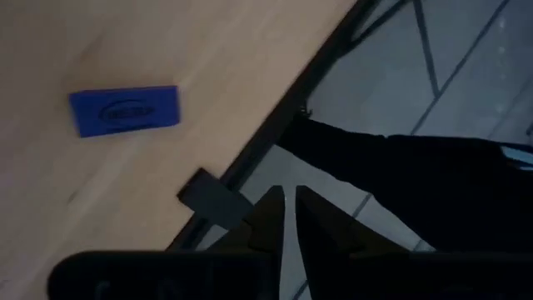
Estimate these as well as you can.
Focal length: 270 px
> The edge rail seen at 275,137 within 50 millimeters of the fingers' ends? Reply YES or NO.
NO.
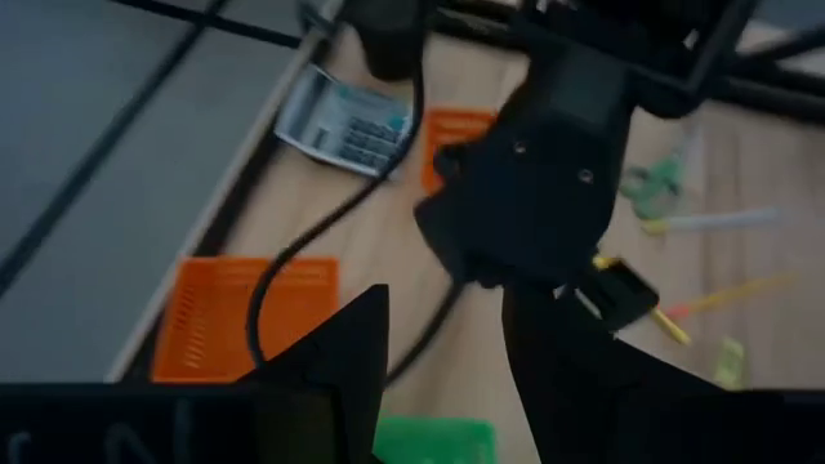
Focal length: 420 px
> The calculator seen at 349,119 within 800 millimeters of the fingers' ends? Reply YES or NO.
YES.
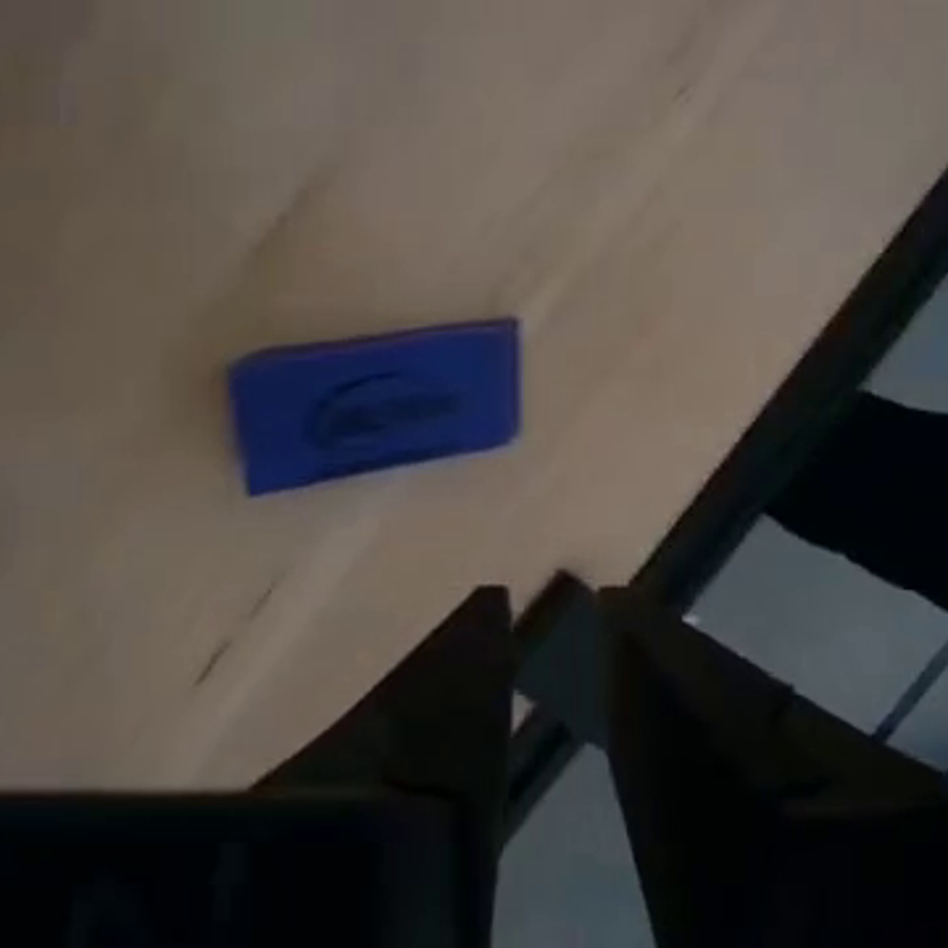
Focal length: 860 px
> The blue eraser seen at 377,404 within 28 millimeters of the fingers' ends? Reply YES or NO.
NO.
